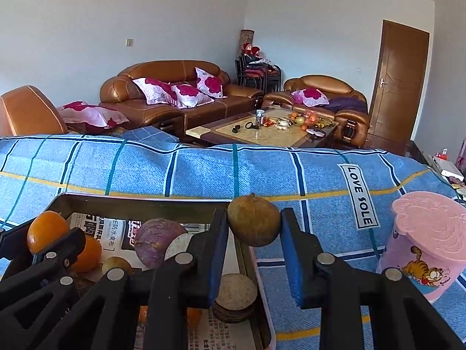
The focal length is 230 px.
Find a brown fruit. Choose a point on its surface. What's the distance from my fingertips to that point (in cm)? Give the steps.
Where the fingertips would meet: pixel (253, 218), depth ~ 12.9 cm
Brown fruit: pixel (254, 220), depth ~ 10.8 cm
Ahead = object depth - fingertip depth = 10.8 - 12.9 = -2.1 cm
Right of the fingertips ~ 0.0 cm
Down from the fingertips ~ -0.5 cm
Total distance = sqrt(ahead**2 + right**2 + down**2) = sqrt((-2.1)**2 + 0.0**2 + (-0.5)**2) = 2.2 cm
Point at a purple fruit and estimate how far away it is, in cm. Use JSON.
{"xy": [155, 236], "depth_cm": 16.2}
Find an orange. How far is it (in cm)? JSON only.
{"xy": [88, 259], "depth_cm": 14.7}
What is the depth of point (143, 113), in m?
1.777
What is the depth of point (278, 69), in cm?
396.4
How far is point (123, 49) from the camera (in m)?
2.163
